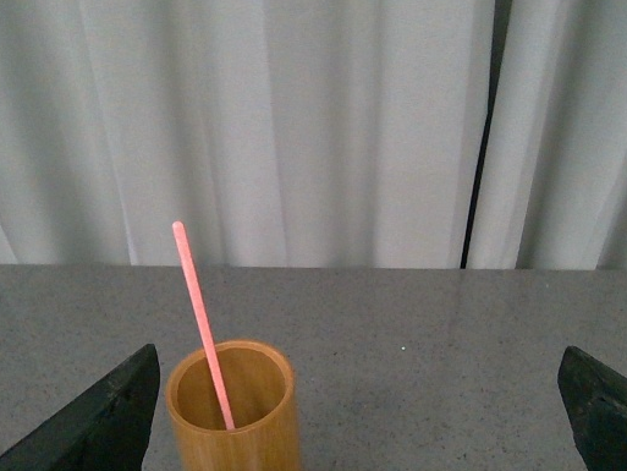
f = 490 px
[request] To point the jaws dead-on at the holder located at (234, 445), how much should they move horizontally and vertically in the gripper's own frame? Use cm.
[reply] The sideways and vertical offset from the gripper's axis to the holder located at (234, 445) is 5.1 centimeters to the left and 16.1 centimeters down.
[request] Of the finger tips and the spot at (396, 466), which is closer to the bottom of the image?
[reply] The spot at (396, 466) is nearer the bottom of the image than the finger tips.
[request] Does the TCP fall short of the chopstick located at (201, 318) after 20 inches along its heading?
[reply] nope
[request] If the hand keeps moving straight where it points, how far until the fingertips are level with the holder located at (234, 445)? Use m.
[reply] Still 0.104 meters.
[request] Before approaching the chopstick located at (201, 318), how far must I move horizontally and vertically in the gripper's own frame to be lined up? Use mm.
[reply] You'd move 79 millimeters to the left and 127 millimeters down.
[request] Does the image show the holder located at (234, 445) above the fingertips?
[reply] Nope.
